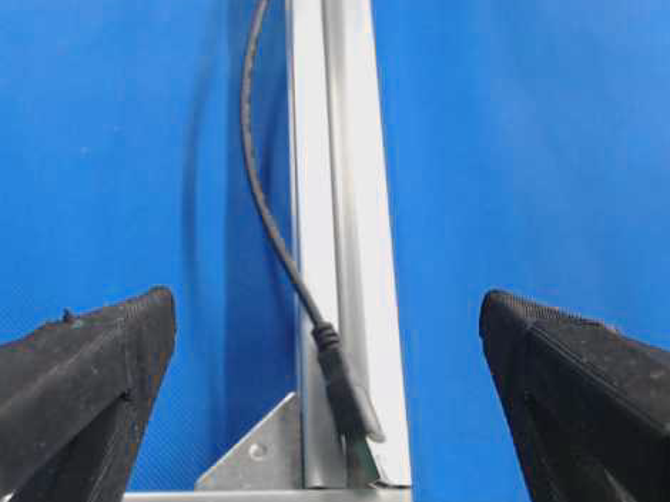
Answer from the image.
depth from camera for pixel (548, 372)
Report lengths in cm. 12.3 centimetres
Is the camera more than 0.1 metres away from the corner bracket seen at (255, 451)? yes
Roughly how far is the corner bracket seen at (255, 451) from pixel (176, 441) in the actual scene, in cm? 3.1 centimetres
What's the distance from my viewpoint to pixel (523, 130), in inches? 14.4 inches
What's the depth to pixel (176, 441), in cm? 27.8 centimetres
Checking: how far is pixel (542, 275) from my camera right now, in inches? 13.0 inches
